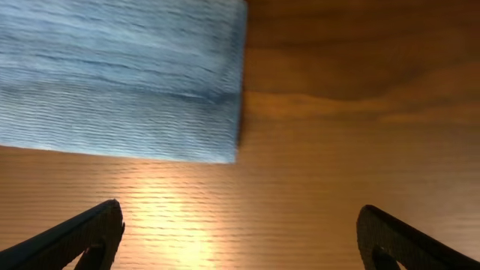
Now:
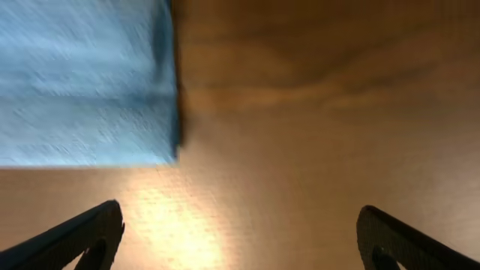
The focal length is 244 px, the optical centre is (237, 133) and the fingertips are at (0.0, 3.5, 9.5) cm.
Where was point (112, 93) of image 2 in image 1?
[180, 89]
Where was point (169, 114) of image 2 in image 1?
[236, 114]
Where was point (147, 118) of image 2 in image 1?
[214, 115]
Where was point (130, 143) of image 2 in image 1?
[194, 139]
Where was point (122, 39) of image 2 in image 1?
[203, 38]
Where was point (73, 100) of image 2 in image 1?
[141, 93]
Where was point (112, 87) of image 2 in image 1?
[180, 83]
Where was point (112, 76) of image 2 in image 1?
[183, 72]
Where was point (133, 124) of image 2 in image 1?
[200, 121]
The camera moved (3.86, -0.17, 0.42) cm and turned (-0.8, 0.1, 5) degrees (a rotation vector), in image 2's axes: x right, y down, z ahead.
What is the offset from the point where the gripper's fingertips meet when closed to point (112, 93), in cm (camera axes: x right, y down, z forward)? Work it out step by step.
Same point in image 1: (180, 89)
Lens distortion: small
Corrected for the turn = (180, 89) rotated by (0.8, -0.1, -5) degrees = (176, 91)
Shift in x = 176 − 112 = 64 px
Pixels from centre = 176 − 237 = -61 px
Depth = (focal length × move right − pixels from centre × move ahead) ÷ shift = (244 × 3.86 − (-61) × 0.42) ÷ 64 = (941.84 − (-25.62)) ÷ 64 = 967.46 ÷ 64 = 15.1 cm
Right of the camera = (x − centre x) × depth ÷ focal length = (112 − 237) × 15.1 ÷ 244 = -7.7 cm
Down from the camera = (y − centre y) × depth ÷ focal length = (93 − 133) × 15.1 ÷ 244 = -2.5 cm
Offset = (right, down, depth) − fingertips = (-7.7, -2.5, 15.1) − (0.0, 3.5, 9.5) = (-7.7, -6.0, 5.6) cm
If I closed now, would that point be between the fingertips? no
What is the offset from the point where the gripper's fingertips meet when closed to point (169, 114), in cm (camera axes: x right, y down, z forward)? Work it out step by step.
Same point in image 1: (236, 114)
Lens distortion: small
Corrected for the turn = (236, 114) rotated by (0.8, -0.1, -5) degrees = (234, 111)
Shift in x = 234 − 169 = 65 px
Pixels from centre = 234 − 237 = -3 px
Depth = (focal length × move right − pixels from centre × move ahead) ÷ shift = (244 × 3.86 − (-3) × 0.42) ÷ 65 = (941.84 − (-1.26)) ÷ 65 = 943.1 ÷ 65 = 14.5 cm
Right of the camera = (x − centre x) × depth ÷ focal length = (169 − 237) × 14.5 ÷ 244 = -4.0 cm
Down from the camera = (y − centre y) × depth ÷ focal length = (114 − 133) × 14.5 ÷ 244 = -1.1 cm
Offset = (right, down, depth) − fingertips = (-4.0, -1.1, 14.5) − (0.0, 3.5, 9.5) = (-4.0, -4.6, 5.0) cm
If I closed now, would that point be between the fingertips? no
